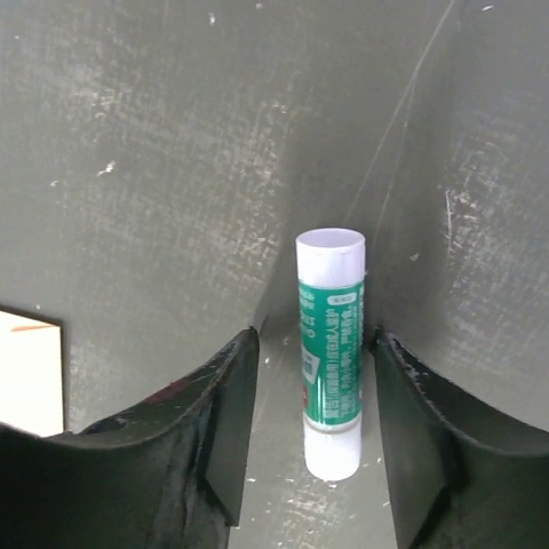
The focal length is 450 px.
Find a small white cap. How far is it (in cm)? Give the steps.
Position in the image: (333, 454)
Edges: (304, 449), (360, 447)
Span in the image = sqrt((360 - 304)^2 + (449 - 447)^2) = 56 px
Physical span ≈ 1.9 cm
Depth = focal length * physical span / span in the image = 450 * 1.9 / 56 = 15.3 cm
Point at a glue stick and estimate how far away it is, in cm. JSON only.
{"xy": [331, 254], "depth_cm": 12.2}
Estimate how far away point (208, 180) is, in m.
0.136
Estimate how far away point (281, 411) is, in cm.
16.7
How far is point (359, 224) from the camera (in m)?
0.137
